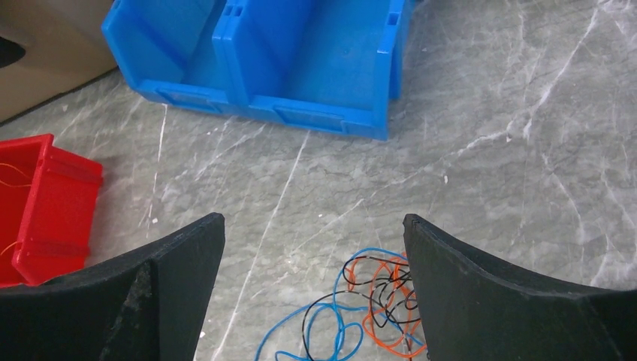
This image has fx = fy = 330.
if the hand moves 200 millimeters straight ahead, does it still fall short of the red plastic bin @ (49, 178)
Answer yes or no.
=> No.
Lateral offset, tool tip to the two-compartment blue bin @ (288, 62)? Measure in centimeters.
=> 4 centimeters to the left or so.
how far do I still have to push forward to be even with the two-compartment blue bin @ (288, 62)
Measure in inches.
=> 11 inches ahead.
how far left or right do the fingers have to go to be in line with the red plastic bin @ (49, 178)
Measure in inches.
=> It comes to 12 inches to the left.
